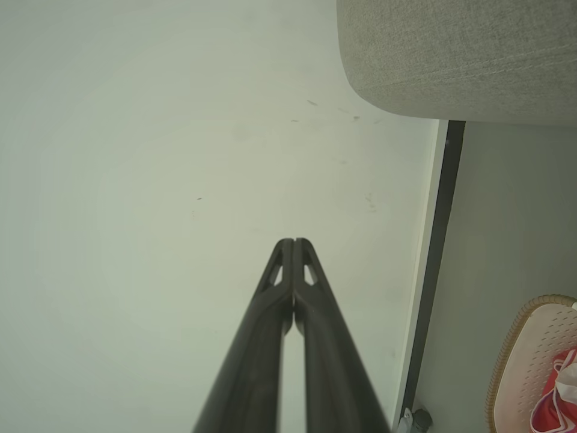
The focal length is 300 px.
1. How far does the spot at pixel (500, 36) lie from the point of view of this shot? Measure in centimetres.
15.9 centimetres
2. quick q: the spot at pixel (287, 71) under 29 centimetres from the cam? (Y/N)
N
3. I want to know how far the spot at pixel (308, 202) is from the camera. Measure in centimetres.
66.0 centimetres
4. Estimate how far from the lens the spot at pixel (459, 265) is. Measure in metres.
0.677 metres
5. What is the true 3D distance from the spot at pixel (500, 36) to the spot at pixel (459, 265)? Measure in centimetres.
63.7 centimetres
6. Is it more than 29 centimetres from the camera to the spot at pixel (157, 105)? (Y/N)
Y
